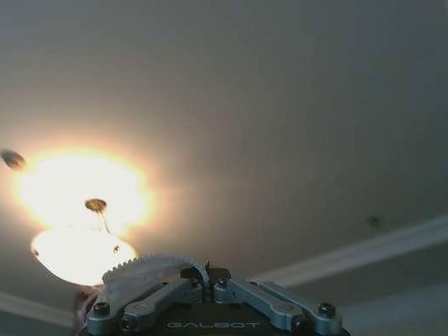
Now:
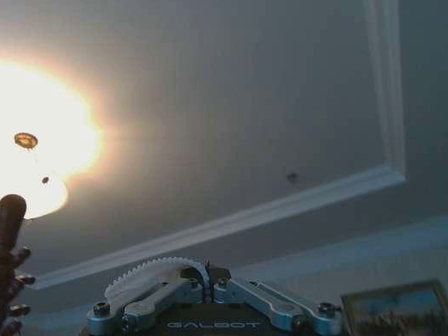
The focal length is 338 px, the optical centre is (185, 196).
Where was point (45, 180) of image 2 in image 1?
[116, 248]
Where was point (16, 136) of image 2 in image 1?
[87, 203]
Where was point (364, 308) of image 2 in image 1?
out of view
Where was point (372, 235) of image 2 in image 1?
out of view
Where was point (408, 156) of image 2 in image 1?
out of view
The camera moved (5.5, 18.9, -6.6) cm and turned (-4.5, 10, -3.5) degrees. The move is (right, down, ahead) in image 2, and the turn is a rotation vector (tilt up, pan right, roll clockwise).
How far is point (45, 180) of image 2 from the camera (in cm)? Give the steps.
Same point in image 1: (116, 248)
Lens distortion: small
With the camera's turn undone = (116, 248) rotated by (4.5, -10, 3.5) degrees = (50, 217)
Shift in y = 217 - 180 = 37 px
Pixels from centre = 217 - 196 = 21 px
Depth = (focal length * move down - pixels from centre * move ahead) / shift = (338 * 18.9 - 21 * (-6.6)) / 37 = (6388.2 - (-138.6)) / 37 = 6526.8 / 37 = 176.4 cm
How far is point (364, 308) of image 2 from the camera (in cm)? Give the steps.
Same point in image 1: out of view, so can't triangulate
Depth by eye ≈ 306.4 cm
